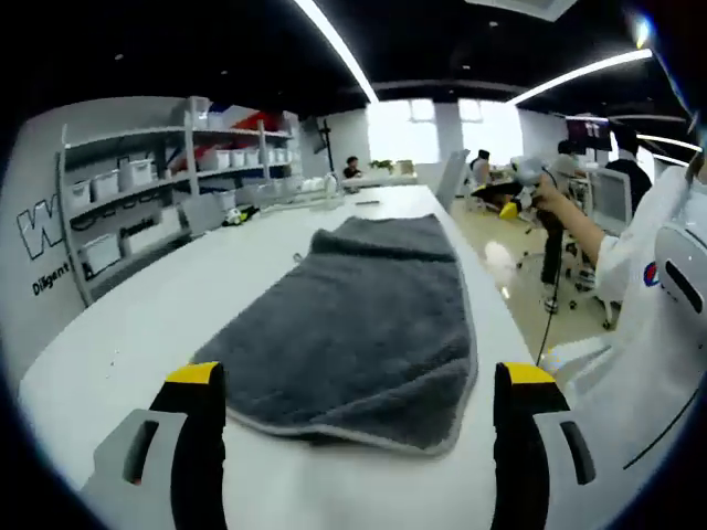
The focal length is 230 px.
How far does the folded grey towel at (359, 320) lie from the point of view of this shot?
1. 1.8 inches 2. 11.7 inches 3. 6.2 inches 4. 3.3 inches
2. 11.7 inches
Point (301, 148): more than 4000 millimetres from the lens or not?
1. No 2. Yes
2. Yes
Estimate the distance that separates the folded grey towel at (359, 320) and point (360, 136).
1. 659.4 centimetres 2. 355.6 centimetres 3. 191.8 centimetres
1. 659.4 centimetres
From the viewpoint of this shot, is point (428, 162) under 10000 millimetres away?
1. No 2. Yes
2. Yes
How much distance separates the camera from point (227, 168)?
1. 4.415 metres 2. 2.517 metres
2. 2.517 metres
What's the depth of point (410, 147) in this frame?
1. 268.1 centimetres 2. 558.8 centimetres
2. 558.8 centimetres
